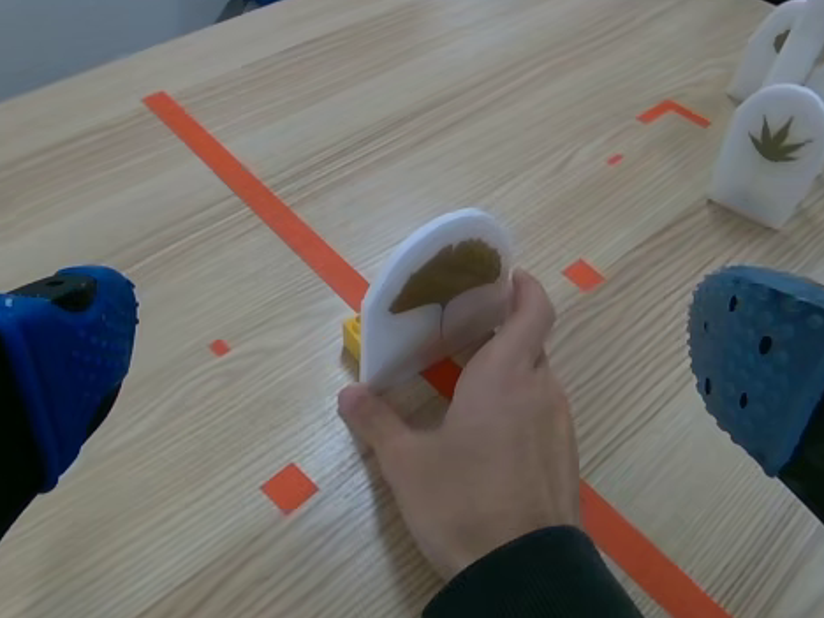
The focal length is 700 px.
Along whichever side is longest, how long is the white stand at pixel column 773, row 154 in cm? Round it. Digits only.
9
width of the white stand at pixel column 773, row 154 in cm? Round it. Digits only.
6
